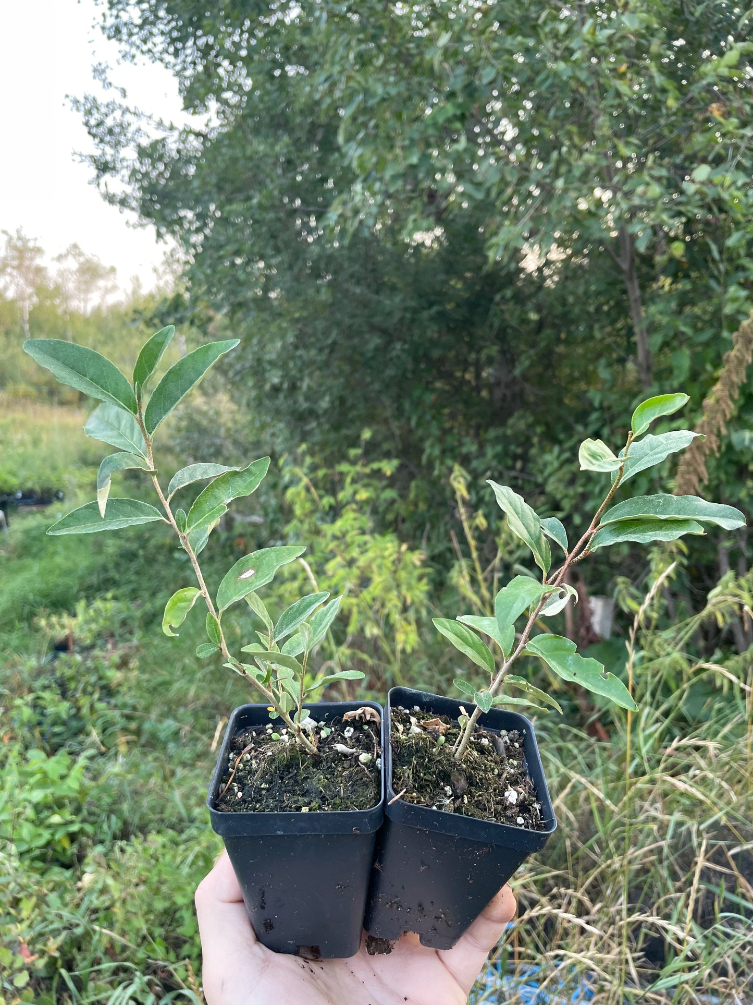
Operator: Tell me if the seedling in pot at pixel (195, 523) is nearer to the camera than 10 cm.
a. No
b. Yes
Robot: a
